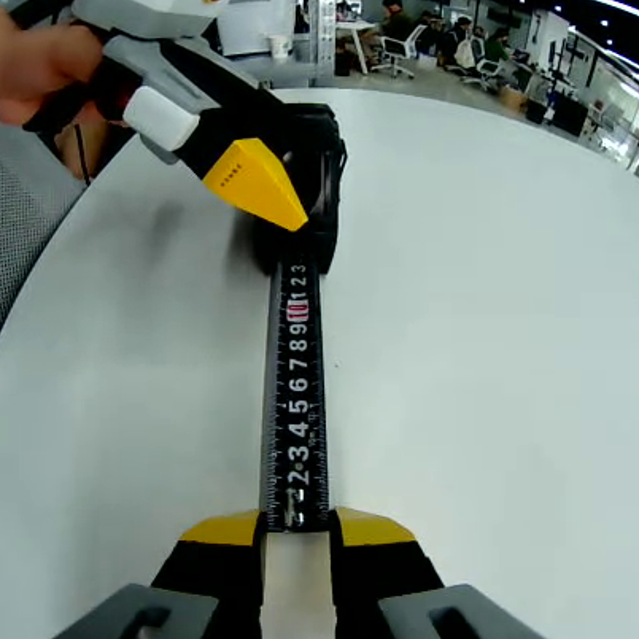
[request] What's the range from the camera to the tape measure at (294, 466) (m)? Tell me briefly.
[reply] Looking through the camera, the tape measure at (294, 466) is about 0.120 meters away.
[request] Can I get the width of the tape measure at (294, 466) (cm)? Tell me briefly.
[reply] Width-wise, the tape measure at (294, 466) comes in at 2.4 centimeters.
